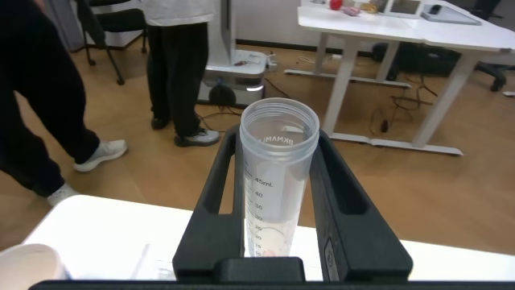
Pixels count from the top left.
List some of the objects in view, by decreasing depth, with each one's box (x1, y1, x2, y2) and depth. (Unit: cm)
white robot base: [198, 50, 267, 108], 179.9 cm
black chair: [76, 0, 146, 85], 169.7 cm
white desk: [298, 0, 515, 155], 119.6 cm
white desk: [23, 196, 515, 281], 36.1 cm
white cup: [0, 244, 68, 290], 24.7 cm

